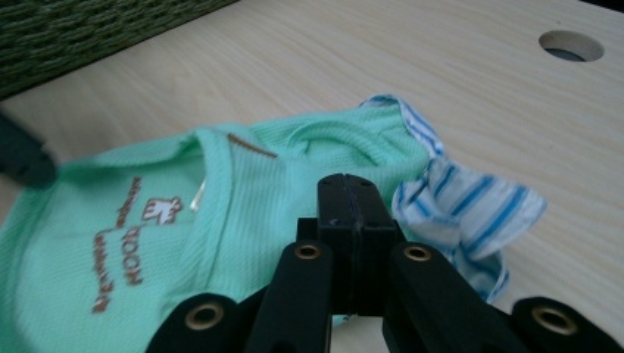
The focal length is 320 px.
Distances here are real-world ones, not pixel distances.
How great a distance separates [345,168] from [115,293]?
143mm

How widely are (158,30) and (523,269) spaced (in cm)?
36.9

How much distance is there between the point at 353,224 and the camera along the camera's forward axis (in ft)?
0.25

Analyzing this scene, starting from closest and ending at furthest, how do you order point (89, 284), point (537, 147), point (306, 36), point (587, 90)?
1. point (89, 284)
2. point (537, 147)
3. point (587, 90)
4. point (306, 36)

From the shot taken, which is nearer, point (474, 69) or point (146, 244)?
point (146, 244)

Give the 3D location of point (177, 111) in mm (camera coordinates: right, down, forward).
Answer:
(-107, -52, 254)

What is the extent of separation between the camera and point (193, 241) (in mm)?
155

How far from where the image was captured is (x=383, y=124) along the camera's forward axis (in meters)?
0.20

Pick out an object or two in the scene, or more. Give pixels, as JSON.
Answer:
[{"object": "blue-and-white striped cloth", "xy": [462, 211]}]

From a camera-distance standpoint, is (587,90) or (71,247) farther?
(587,90)

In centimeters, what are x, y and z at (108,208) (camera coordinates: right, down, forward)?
(-12.9, 2.0, 20.3)

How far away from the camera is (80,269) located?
0.586ft

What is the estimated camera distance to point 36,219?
0.20m

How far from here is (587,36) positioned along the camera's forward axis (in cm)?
28.6

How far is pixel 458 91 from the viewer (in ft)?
0.82

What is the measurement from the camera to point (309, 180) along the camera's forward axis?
17.7cm

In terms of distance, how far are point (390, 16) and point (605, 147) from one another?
8.42 inches

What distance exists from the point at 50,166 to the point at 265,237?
120 millimetres
